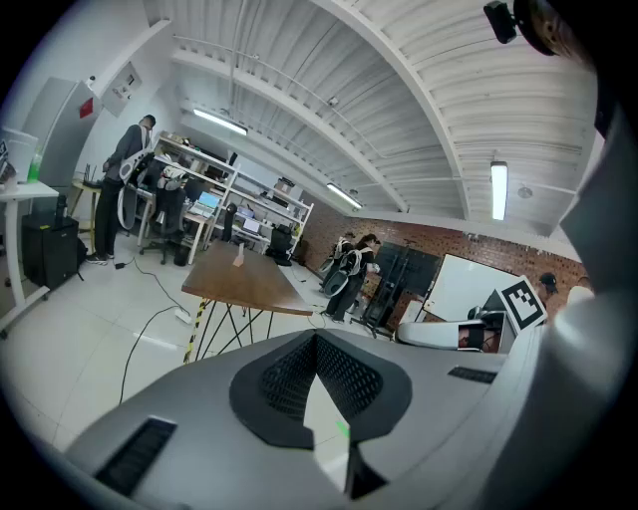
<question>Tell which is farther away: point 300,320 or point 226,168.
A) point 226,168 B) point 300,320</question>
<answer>A</answer>
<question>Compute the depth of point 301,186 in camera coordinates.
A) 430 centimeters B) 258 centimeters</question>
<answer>A</answer>
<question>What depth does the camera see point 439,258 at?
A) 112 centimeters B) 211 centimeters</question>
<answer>B</answer>
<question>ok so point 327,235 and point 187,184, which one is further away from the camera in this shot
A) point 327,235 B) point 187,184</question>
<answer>A</answer>
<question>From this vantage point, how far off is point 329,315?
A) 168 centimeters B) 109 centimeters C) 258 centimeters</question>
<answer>C</answer>
